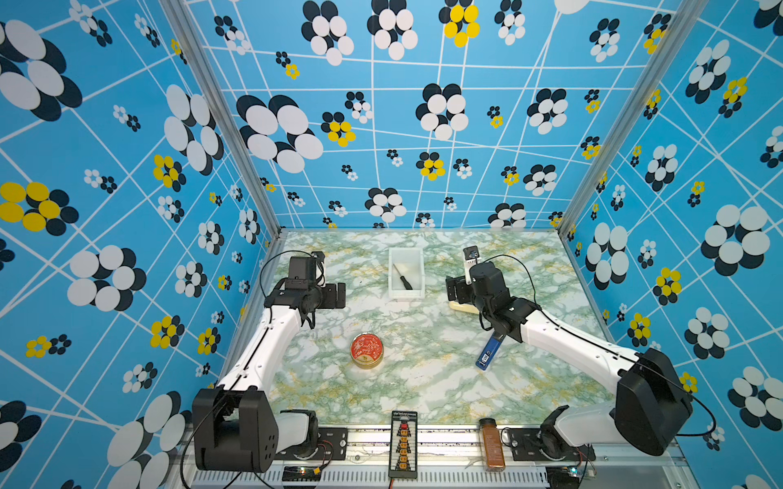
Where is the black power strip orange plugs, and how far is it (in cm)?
(403, 464), 70.6 cm
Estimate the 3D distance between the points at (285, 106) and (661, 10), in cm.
98.3
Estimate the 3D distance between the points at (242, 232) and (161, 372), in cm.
49.2
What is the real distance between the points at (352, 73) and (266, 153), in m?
0.394
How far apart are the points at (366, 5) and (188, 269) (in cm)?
79.2
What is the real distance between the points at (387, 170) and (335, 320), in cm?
54.4
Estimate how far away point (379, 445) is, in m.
0.766
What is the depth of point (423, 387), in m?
0.839
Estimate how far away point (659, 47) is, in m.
0.759
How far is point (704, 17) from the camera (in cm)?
68.3
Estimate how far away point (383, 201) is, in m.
1.165
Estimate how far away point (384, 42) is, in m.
0.775
